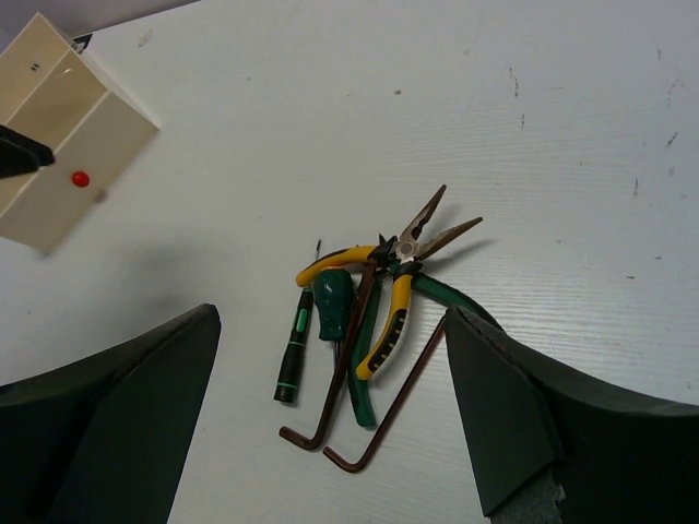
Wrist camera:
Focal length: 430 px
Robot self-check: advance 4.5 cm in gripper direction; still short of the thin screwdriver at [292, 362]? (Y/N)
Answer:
Y
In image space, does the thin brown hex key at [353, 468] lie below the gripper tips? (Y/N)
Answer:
Y
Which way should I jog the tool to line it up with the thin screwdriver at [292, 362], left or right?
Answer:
left
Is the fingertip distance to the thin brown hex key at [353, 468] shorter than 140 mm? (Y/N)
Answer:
N
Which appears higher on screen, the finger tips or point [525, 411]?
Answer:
the finger tips
